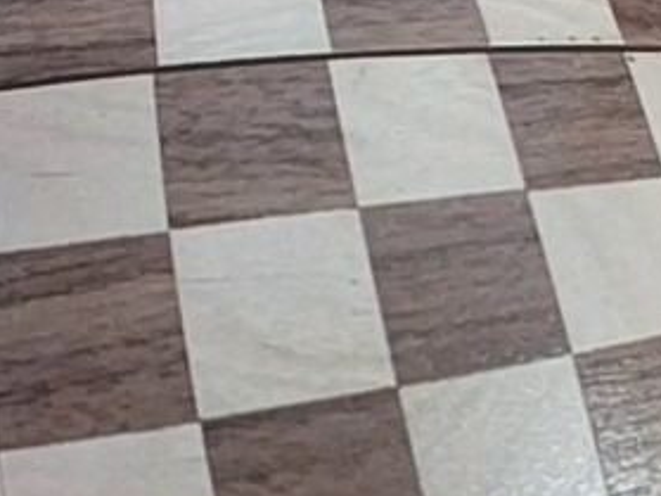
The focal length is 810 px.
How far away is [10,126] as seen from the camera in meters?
0.128

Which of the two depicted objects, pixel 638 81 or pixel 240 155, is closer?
pixel 240 155

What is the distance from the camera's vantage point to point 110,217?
0.411ft

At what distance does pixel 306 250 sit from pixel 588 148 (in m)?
0.057

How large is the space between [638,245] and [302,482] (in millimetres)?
73

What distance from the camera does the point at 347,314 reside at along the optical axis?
12.6cm

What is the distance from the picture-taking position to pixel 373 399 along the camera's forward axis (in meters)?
0.122

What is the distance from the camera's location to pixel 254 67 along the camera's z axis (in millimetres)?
138

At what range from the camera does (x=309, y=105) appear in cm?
13.8

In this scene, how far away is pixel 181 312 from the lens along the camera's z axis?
12.2 cm

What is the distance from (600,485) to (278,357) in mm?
55

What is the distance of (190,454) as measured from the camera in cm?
11.4

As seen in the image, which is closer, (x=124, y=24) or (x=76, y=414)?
(x=76, y=414)

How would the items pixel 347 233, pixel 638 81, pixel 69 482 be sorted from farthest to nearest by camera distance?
pixel 638 81
pixel 347 233
pixel 69 482

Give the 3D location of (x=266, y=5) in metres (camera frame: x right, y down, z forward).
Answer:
(-0.012, -0.044, 0.144)

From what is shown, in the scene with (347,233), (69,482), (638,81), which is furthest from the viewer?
(638,81)

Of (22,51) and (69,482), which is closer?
(69,482)

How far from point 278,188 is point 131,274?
0.027m

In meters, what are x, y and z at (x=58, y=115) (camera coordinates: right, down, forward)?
(-0.046, -0.022, 0.130)

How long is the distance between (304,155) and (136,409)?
0.161ft

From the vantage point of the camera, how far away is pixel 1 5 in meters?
0.135

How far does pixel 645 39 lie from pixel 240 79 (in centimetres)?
8.4

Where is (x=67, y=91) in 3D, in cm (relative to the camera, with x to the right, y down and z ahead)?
(-4.5, -2.6, 13.1)
